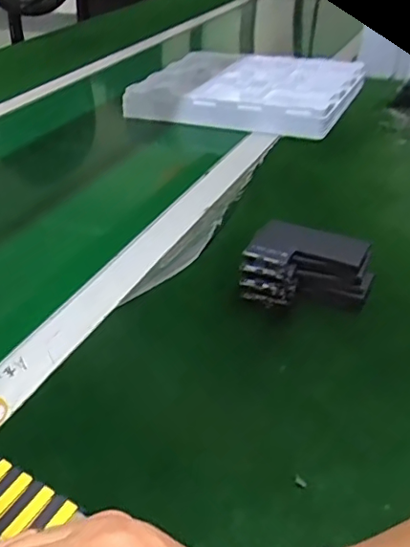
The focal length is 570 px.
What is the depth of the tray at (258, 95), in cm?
90.1
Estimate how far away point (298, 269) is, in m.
0.439
